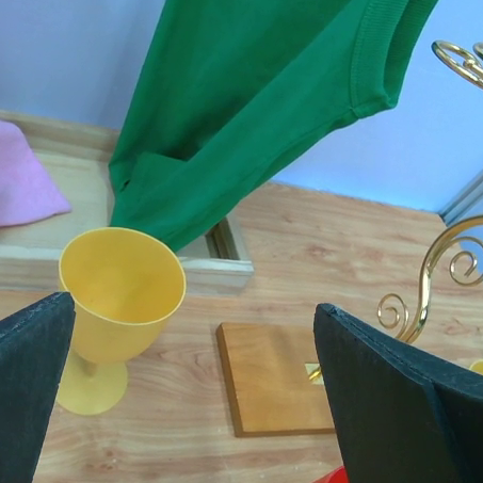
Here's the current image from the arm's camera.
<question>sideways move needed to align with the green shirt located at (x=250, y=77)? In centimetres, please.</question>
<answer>My estimate is 4.8 cm to the right.</answer>
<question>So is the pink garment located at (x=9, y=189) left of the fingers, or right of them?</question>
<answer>The pink garment located at (x=9, y=189)? left.</answer>
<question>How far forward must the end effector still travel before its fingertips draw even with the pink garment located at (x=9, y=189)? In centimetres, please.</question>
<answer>Looks like 28.4 cm.</answer>
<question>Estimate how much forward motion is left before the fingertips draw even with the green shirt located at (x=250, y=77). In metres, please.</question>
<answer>About 0.313 m along the axis.</answer>
